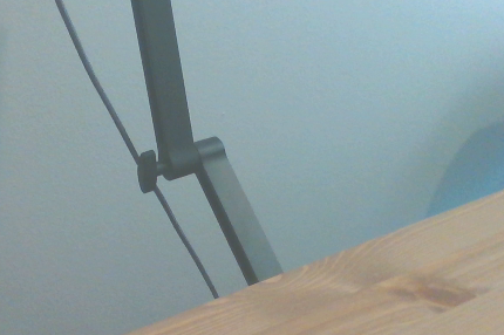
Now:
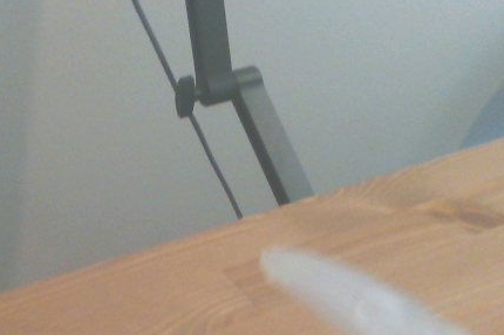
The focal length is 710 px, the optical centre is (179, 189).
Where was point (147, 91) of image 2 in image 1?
[112, 159]
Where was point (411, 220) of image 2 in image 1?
[376, 300]
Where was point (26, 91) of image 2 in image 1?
out of view
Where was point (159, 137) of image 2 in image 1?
[127, 203]
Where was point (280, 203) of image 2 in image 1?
[247, 280]
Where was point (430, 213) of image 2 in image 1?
[395, 291]
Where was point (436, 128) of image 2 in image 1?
[405, 179]
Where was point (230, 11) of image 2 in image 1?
[193, 77]
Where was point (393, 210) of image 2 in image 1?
[357, 288]
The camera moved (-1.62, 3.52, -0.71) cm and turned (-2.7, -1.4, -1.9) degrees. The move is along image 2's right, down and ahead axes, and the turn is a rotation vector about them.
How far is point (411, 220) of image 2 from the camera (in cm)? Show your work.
In image 1: (376, 300)
Lens distortion: small
Without the rotation = (376, 300) rotated by (2.7, 1.4, 1.9) degrees = (390, 273)
Disparity in y = 273 - 220 = 53 px
Pixels from centre = 273 - 189 = 84 px
Depth = (focal length * move down - pixels from centre * move ahead) / disparity = (710 * 3.52 - 84 * (-0.71)) / 53 = (2499.2 - (-59.64)) / 53 = 2558.84 / 53 = 48.3 cm
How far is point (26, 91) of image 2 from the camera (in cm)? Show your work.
In image 1: out of view, so can't triangulate
Depth ~ 69.5 cm
